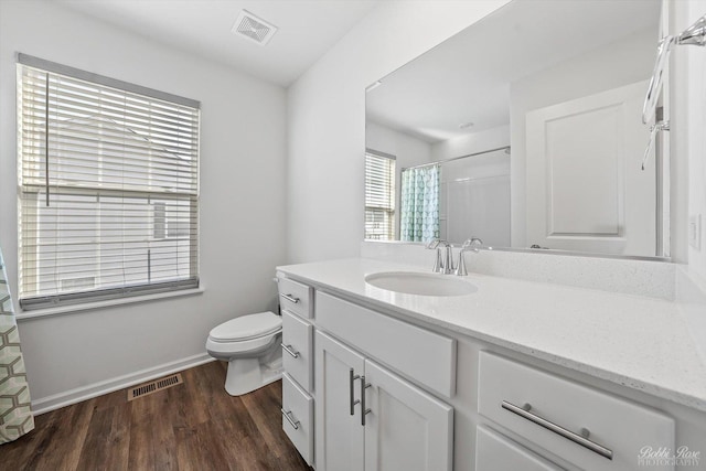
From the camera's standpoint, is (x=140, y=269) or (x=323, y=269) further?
(x=140, y=269)

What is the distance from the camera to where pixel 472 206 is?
1.24 m

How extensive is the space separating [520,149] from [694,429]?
37.8 inches

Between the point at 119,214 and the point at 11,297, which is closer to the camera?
the point at 11,297

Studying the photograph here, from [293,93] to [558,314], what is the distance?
8.47 feet

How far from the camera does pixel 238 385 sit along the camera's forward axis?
179 centimetres

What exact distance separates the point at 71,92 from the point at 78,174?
0.51 m

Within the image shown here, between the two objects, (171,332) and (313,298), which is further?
(171,332)

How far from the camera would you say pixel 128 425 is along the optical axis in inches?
59.2

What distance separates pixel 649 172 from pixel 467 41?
871 mm

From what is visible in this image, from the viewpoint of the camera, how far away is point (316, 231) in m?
2.22

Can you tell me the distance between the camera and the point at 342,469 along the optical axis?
0.97m

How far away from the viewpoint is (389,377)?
772 mm

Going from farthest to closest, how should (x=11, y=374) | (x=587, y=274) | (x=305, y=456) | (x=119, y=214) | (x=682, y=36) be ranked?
1. (x=119, y=214)
2. (x=11, y=374)
3. (x=305, y=456)
4. (x=587, y=274)
5. (x=682, y=36)

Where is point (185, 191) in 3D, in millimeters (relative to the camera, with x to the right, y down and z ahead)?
(-1305, -345, 2113)

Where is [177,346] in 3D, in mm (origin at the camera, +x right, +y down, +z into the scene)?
(-1341, 849, 2062)

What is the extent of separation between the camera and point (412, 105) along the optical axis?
1480 millimetres

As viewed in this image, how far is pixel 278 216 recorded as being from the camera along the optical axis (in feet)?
8.46

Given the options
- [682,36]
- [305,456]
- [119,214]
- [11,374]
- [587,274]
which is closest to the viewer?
[682,36]

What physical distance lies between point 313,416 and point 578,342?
3.36ft

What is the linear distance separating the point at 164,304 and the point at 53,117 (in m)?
1.36

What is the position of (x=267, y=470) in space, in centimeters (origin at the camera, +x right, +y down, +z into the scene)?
(-39, 106, 122)

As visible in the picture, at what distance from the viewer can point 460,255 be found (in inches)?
45.8
